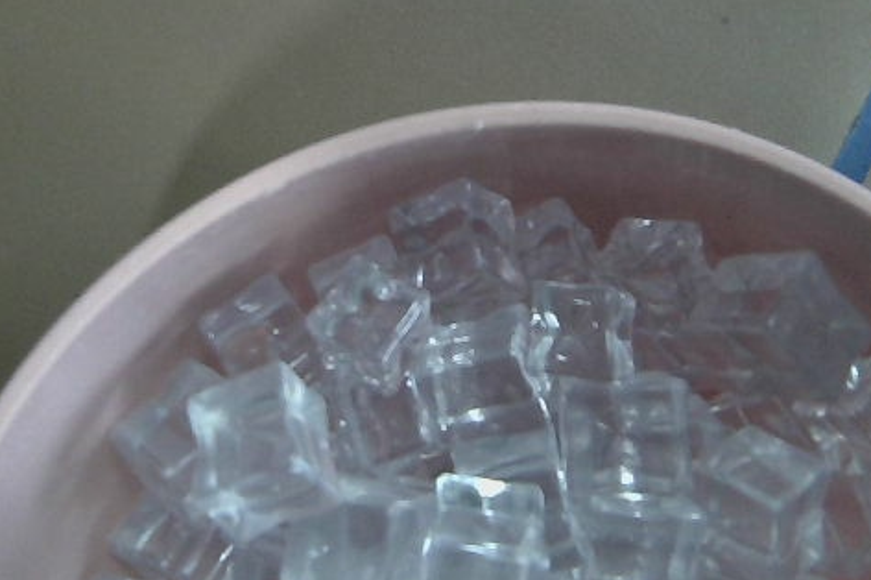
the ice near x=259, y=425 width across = 2.7 cm
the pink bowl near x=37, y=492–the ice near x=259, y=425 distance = 4.2 cm
